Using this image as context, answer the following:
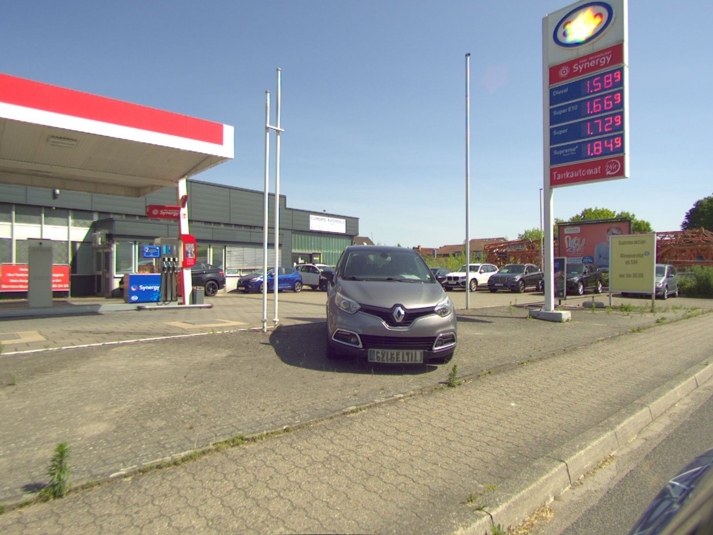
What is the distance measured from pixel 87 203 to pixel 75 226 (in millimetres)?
1161

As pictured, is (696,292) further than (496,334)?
Yes

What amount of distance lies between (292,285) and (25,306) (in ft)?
48.0

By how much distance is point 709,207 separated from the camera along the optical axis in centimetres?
7666

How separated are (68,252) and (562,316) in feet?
65.7

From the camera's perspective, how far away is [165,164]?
1263cm

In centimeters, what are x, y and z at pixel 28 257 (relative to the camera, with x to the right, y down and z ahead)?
(-887, -25, 1142)

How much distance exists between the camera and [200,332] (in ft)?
24.1

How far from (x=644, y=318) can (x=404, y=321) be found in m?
8.82

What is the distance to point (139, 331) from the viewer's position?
835cm

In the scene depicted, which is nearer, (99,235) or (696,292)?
(99,235)

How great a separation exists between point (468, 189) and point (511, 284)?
13.6m

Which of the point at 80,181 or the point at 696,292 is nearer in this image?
the point at 80,181

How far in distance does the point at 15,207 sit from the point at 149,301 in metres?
9.95

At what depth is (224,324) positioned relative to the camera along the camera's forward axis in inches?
375

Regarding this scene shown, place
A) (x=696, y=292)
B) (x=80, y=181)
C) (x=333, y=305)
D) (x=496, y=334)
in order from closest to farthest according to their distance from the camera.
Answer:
(x=333, y=305), (x=496, y=334), (x=80, y=181), (x=696, y=292)

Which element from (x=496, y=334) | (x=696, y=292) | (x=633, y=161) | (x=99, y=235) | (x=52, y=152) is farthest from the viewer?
(x=696, y=292)

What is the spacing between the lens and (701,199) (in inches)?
3089

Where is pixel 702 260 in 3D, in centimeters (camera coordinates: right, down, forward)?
(2053, -42, 2772)

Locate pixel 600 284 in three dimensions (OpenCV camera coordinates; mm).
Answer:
(12888, 879, 24389)

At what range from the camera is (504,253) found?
37.3 m

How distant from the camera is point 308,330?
318 inches

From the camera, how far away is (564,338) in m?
8.24
